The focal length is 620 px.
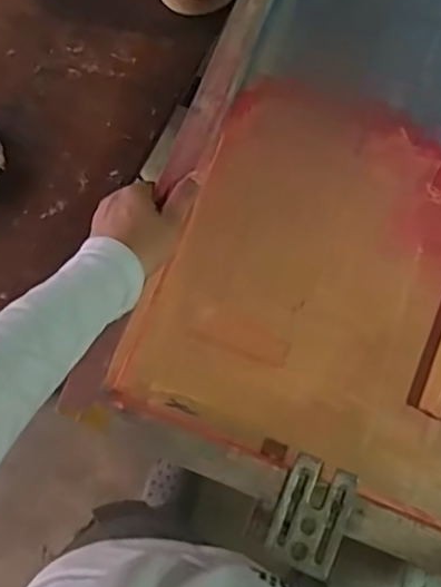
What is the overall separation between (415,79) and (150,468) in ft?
3.800

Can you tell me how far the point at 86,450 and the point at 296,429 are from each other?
41.37 inches

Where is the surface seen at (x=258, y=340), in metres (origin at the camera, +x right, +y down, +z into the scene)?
(0.035, 0.042, 0.563)

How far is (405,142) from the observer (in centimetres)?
58.8

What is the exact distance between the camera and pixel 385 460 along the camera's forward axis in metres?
0.529

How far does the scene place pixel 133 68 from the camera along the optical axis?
784 mm

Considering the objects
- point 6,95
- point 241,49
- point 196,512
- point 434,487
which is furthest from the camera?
point 196,512

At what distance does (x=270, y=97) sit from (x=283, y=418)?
31.4 cm

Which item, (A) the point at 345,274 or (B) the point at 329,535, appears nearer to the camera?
(B) the point at 329,535

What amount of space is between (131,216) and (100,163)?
0.829ft

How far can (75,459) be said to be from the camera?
4.878ft

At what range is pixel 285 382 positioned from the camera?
1.813 ft

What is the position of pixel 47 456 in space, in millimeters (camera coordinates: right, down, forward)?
(-402, 376, 1474)

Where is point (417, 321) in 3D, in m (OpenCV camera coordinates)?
(0.174, 0.024, 0.550)

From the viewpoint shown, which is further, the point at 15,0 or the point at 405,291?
the point at 15,0

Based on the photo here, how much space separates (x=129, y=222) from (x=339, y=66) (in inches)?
10.90

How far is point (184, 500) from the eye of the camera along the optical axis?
1.406m

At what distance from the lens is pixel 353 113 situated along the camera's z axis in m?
0.596

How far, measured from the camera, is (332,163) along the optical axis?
58.6 centimetres

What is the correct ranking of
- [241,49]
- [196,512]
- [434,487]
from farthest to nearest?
[196,512] → [241,49] → [434,487]

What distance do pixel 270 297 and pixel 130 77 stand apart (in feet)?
1.270

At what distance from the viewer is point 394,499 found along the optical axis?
0.524 meters

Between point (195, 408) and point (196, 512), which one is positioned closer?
point (195, 408)
